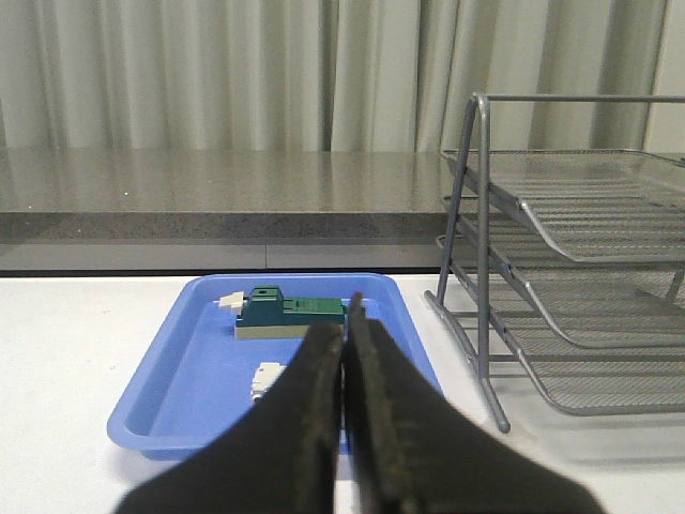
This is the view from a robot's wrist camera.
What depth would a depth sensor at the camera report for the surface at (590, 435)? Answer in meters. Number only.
0.443

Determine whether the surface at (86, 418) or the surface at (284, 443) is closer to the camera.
surface at (284, 443)

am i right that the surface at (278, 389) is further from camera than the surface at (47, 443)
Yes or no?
no

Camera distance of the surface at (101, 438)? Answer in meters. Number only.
0.431

